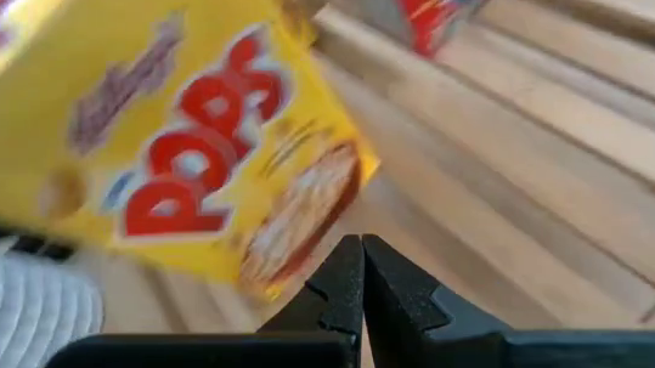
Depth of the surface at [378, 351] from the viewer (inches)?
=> Close to 3.3 inches.
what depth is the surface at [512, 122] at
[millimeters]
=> The camera is 152 millimeters from the surface at [512, 122].
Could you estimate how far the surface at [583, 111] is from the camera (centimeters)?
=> Its depth is about 14.3 centimeters.
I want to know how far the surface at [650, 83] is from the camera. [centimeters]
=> About 13.8 centimeters.
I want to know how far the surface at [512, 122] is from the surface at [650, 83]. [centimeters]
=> Estimated: 4.6 centimeters.
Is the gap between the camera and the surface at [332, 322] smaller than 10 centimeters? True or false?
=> true
